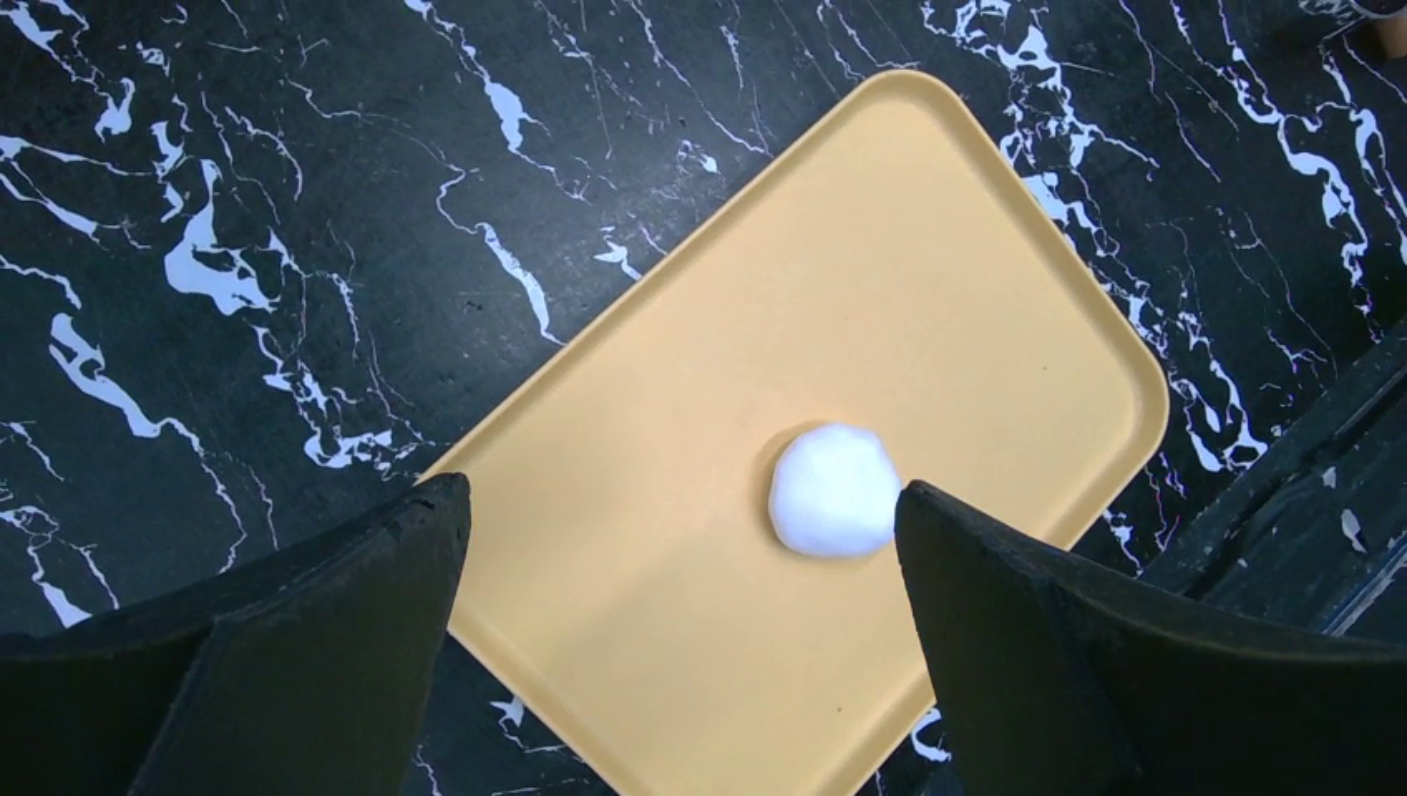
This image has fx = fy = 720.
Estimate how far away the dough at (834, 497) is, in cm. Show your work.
True size: about 5.5 cm
Opposite edges: (824, 556), (847, 426)
Apparent size = sqrt((847 - 824)^2 + (556 - 426)^2) = 132 px
Distance = focal length * true size / apparent size = 720 * 5.5 / 132 = 30.0 cm
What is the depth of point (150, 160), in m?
0.256
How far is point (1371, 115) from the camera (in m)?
0.388
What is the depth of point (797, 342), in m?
0.309
